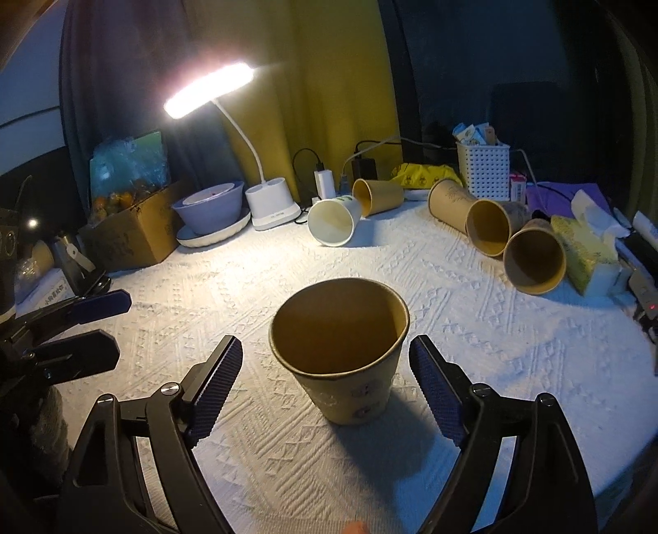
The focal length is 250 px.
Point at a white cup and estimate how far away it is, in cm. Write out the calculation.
Location: (334, 219)
Endpoints: (330, 198), (341, 245)
Span in pixels = sqrt((341 - 330)**2 + (245 - 198)**2) = 48 px
Physical span ~ 7.1 cm
Distance = focal length * physical span / span in pixels = 250 * 7.1 / 48 = 37.0 cm
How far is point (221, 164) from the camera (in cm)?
51.0
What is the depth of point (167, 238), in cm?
47.0
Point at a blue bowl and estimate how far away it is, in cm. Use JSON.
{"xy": [218, 212], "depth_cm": 45.4}
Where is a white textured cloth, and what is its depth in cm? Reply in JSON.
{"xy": [279, 470], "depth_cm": 12.7}
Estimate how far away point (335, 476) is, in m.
0.120
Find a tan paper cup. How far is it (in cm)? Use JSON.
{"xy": [339, 334], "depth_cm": 16.1}
